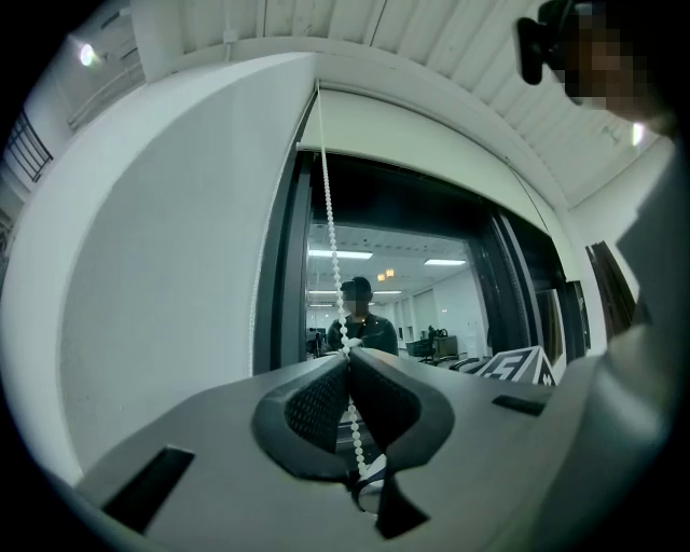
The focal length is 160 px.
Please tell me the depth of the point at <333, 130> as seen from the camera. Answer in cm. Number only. 40.3
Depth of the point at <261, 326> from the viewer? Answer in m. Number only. 0.231
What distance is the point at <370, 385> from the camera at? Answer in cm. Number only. 8.1
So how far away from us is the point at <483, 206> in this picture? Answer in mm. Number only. 591
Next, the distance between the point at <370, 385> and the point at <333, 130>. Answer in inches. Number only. 23.5
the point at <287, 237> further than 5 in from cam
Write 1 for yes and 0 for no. 1
